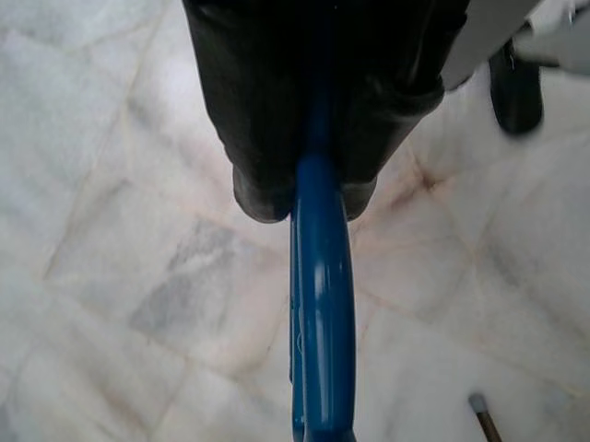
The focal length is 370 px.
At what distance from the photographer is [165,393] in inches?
26.54

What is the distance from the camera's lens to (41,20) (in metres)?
0.65

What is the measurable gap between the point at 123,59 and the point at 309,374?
72.7cm

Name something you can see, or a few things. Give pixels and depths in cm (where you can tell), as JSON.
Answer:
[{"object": "floor", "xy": [112, 277], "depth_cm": 66.4}, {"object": "blue hanger", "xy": [323, 314]}]

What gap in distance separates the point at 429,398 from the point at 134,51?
80.2 cm

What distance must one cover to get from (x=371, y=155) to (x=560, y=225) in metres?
0.70

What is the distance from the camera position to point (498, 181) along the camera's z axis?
24.27 inches

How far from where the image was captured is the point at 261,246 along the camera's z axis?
642 mm

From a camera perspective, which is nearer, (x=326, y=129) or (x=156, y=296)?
(x=326, y=129)

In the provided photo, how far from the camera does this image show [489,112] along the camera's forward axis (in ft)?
2.00

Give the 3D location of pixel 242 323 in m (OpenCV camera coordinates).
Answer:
(-0.095, 0.172, 0.654)

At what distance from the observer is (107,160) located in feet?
2.13

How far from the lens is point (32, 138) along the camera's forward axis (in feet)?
2.16

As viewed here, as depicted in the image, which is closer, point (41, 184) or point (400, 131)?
point (400, 131)

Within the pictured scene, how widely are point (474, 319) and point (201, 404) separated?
51.3 cm

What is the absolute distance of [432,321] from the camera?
25.02 inches

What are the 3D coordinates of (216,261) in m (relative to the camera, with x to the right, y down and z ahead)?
(-0.142, 0.061, 0.649)
